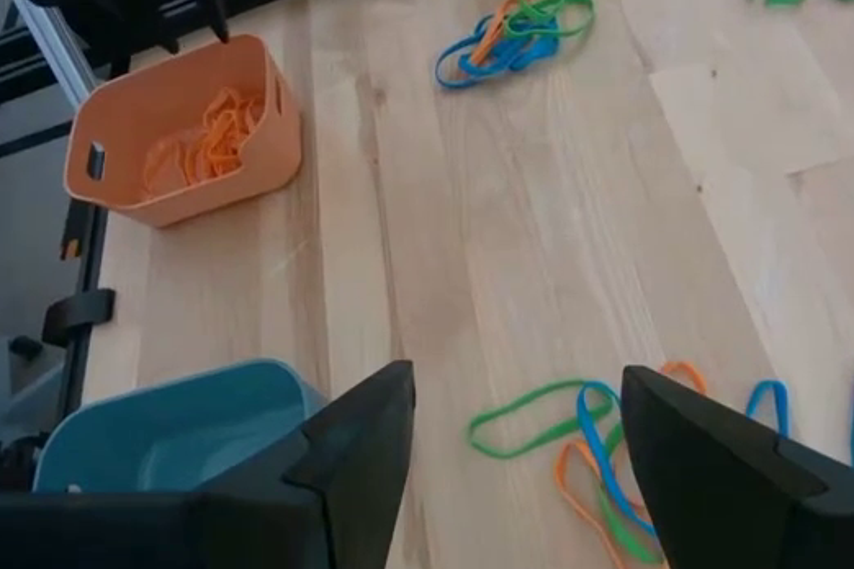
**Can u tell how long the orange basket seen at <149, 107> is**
0.161 metres end to end.

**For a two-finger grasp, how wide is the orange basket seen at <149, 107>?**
I'd say 0.115 metres.

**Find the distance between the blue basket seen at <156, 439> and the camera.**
It's 0.313 metres away.

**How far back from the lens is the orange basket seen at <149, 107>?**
0.400 metres, roughly.

